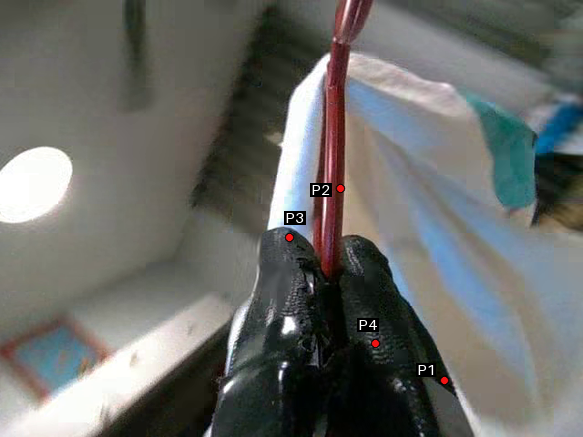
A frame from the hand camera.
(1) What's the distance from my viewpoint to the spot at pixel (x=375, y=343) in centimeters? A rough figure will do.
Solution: 6
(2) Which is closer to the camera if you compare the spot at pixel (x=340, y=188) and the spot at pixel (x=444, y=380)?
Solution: spot at pixel (x=444, y=380)
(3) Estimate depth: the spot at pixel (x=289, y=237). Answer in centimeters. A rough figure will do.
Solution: 8
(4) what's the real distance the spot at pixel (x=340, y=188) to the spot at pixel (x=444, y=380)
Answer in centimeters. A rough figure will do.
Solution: 5
